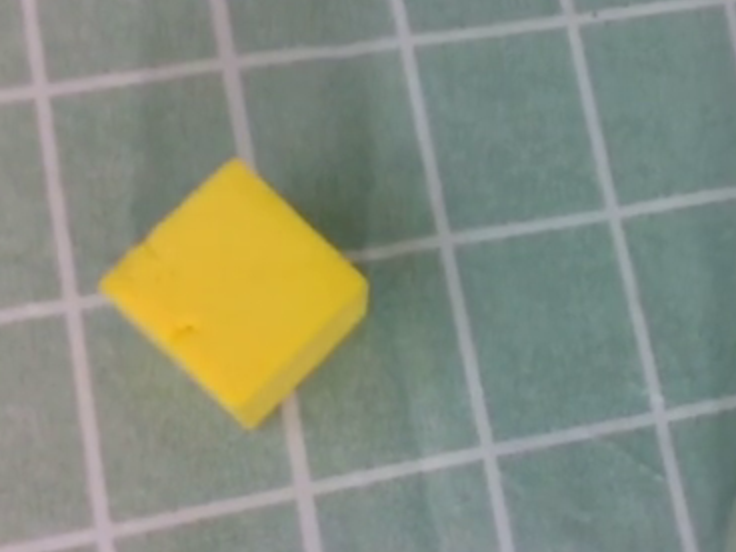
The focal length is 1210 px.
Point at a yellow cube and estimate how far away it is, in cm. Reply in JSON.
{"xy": [233, 283], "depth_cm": 24.0}
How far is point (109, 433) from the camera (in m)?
0.27
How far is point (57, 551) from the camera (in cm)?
25.9
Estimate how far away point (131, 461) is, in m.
0.27
